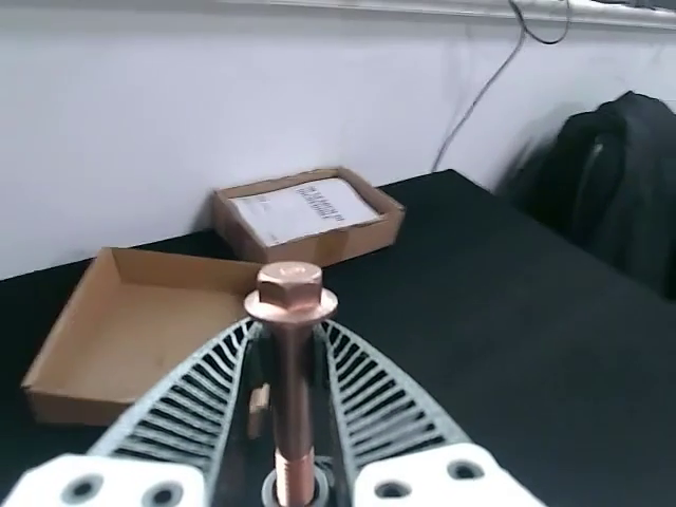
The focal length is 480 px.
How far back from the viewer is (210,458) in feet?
0.264

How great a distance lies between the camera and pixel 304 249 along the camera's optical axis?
0.484 m

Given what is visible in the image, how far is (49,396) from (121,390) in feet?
0.182

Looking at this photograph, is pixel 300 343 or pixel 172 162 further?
pixel 172 162

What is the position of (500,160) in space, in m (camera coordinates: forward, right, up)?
(0.862, 0.307, 0.157)

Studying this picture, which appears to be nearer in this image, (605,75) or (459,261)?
(459,261)

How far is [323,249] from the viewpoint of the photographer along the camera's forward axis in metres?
0.503

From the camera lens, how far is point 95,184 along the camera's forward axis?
44.4 centimetres

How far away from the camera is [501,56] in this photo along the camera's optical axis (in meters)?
0.724

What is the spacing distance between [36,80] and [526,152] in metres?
0.803

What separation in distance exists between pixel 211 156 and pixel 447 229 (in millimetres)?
312

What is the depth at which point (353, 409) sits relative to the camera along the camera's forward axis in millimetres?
93

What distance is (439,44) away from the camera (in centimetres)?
63.4

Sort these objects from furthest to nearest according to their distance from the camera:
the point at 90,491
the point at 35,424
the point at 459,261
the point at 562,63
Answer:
the point at 562,63, the point at 459,261, the point at 35,424, the point at 90,491

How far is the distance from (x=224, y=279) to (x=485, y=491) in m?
0.394

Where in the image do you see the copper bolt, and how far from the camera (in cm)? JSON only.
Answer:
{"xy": [286, 364], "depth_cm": 12.1}

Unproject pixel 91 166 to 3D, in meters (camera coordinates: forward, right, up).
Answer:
(0.432, -0.213, 0.073)

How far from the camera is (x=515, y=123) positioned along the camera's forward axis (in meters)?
0.823
